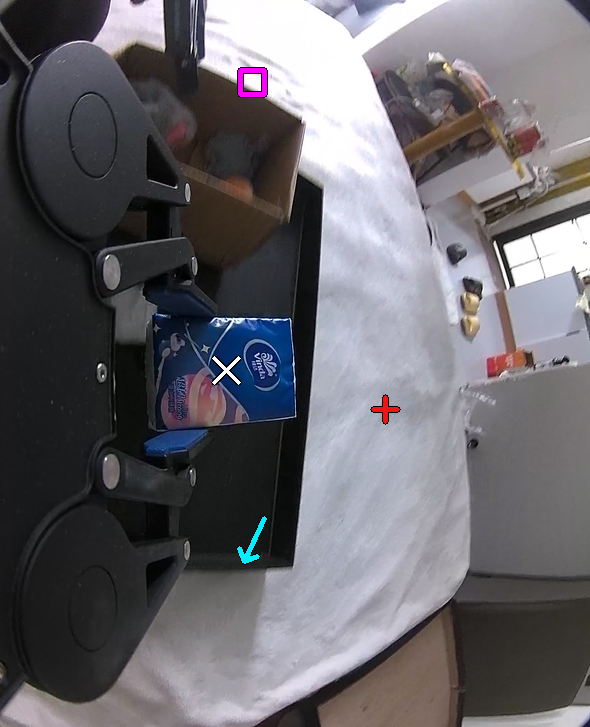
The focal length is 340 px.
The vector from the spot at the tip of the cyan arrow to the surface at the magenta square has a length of 24 inches.
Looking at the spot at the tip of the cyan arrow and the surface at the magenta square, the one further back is the surface at the magenta square.
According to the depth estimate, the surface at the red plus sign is 16 inches from the camera.
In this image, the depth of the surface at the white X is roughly 5 inches.
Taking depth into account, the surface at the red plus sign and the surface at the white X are 12 inches apart.
